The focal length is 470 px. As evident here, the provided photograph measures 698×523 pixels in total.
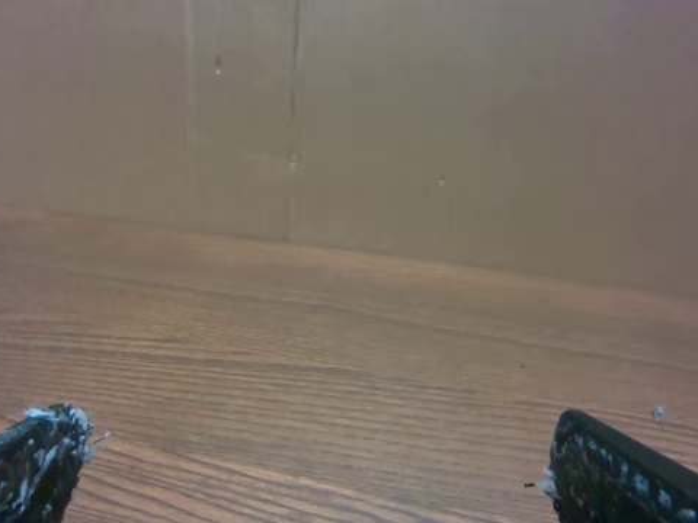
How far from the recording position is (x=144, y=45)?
0.584 meters

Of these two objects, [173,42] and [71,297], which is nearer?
[71,297]

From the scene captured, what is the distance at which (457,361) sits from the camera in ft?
1.434

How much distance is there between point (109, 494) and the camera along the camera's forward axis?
281mm

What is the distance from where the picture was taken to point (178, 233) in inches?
25.85

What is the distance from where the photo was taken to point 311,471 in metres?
0.312

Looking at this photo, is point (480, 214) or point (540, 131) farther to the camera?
point (480, 214)

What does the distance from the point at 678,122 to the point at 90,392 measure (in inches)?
25.51

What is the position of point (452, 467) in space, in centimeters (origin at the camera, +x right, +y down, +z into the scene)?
(7.1, 14.1, 32.6)

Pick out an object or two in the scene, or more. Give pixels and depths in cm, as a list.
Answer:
- plain brown backdrop (445,116): 56.8 cm

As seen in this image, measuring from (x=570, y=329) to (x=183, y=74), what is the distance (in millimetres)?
548

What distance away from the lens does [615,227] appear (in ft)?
1.945

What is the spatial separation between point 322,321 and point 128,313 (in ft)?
0.641

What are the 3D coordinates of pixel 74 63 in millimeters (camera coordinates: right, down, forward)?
(-366, -265, 605)

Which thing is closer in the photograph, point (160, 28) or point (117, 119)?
point (160, 28)

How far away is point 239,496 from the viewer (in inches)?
11.41

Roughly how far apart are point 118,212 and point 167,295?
259 millimetres

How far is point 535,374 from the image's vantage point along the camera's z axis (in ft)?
1.409
